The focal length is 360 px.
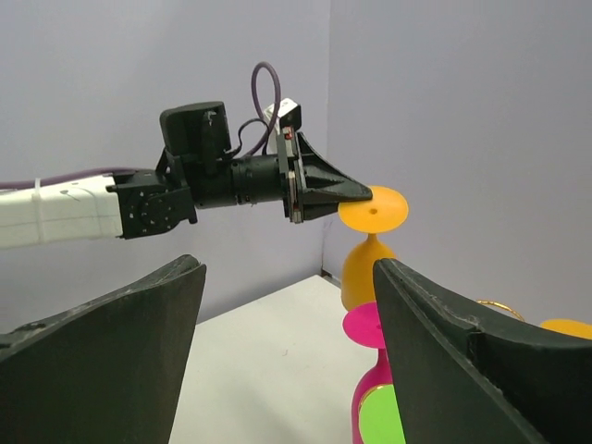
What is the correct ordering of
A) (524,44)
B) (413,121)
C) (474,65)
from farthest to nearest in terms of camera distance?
(413,121)
(474,65)
(524,44)

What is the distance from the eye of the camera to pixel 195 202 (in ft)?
1.361

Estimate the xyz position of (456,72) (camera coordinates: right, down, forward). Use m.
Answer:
(0.299, -0.269, 0.662)

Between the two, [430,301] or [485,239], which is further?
[485,239]

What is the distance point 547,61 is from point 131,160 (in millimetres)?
718

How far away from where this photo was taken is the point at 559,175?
0.580 metres

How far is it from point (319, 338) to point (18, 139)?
2.251ft

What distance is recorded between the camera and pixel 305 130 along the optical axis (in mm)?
917

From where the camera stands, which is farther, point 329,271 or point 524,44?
point 329,271

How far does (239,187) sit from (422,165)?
1.635 ft

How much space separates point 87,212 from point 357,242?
739 millimetres

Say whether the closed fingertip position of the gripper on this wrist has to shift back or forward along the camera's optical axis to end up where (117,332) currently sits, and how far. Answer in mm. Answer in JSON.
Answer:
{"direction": "back", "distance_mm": 70}

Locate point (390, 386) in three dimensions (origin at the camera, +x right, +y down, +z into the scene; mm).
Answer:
(72, 124, 268)

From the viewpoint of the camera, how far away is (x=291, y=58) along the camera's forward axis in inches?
32.38

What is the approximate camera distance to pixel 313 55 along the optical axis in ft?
2.805

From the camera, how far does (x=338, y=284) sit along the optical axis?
3.486 ft

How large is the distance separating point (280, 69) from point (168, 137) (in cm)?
50.9

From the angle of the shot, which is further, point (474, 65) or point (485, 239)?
point (485, 239)

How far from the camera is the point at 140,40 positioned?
2.053 ft

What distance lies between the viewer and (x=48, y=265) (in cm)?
65.2

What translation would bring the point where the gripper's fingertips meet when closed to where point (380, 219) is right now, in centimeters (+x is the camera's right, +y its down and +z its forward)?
(9.4, -1.8, 23.4)

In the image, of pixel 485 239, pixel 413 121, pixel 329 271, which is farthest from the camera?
pixel 329 271

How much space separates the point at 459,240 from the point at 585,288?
22.0cm

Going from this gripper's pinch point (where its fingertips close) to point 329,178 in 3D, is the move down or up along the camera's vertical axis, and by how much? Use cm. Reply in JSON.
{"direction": "up", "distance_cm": 6.4}

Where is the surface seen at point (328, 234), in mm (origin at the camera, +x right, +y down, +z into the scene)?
(103, 45, 1070)

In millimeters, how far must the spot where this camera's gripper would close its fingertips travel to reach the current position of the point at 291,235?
857

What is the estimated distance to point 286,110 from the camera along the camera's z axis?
0.459 m
